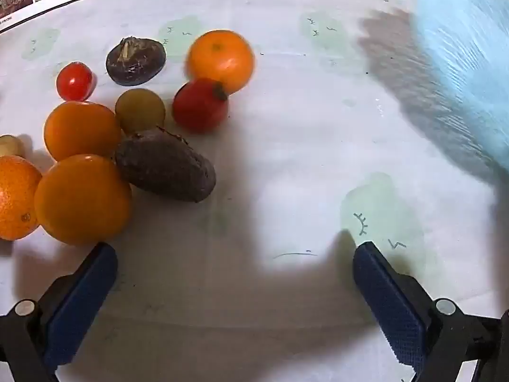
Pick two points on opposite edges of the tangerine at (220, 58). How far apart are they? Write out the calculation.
True size ≈ 4.0 cm
Edge pixels: (190, 46), (252, 72)
Size in pixels = √((252 - 190)² + (72 - 46)²) = 67 px
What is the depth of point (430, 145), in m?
0.147
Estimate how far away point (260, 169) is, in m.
0.140
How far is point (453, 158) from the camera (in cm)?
14.1
